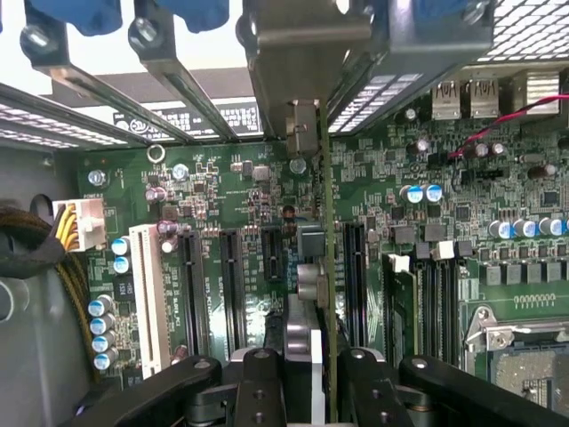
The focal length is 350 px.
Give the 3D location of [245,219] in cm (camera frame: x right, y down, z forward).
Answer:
(-1.9, 0.1, 17.7)

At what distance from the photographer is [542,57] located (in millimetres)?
134

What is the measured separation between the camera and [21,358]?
0.141m

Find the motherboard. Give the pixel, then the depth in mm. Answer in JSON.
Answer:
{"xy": [248, 178], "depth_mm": 176}

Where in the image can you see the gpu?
(325,231)

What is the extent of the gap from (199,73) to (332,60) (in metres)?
0.029

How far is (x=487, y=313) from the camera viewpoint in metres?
0.182

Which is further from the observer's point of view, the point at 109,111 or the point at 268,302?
the point at 268,302

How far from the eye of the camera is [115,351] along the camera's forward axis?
0.583 feet

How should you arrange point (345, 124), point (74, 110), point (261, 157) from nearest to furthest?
point (74, 110) → point (345, 124) → point (261, 157)

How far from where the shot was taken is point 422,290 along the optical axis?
0.587 ft

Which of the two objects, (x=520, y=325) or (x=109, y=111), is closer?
(x=109, y=111)

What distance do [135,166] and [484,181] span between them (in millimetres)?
177

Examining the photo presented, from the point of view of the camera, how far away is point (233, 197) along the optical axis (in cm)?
17.6

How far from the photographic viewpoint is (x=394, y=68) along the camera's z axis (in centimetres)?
7.4

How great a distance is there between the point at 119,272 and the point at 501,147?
0.193 meters

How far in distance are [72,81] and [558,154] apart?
0.213 m

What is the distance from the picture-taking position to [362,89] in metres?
0.091

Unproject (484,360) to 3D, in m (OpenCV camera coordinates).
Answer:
(0.106, 0.076, 0.183)
